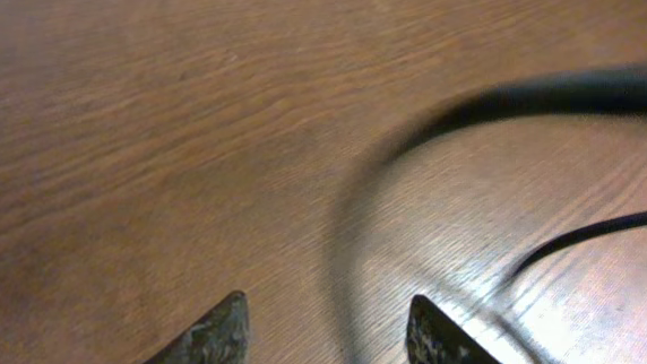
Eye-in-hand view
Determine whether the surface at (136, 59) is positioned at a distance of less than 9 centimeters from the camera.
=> no
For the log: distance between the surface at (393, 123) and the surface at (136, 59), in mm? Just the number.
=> 145
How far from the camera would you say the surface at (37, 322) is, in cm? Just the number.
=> 14.3
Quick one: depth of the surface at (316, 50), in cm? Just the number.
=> 22.2
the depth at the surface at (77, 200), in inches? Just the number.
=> 6.2
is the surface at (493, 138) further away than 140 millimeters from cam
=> yes
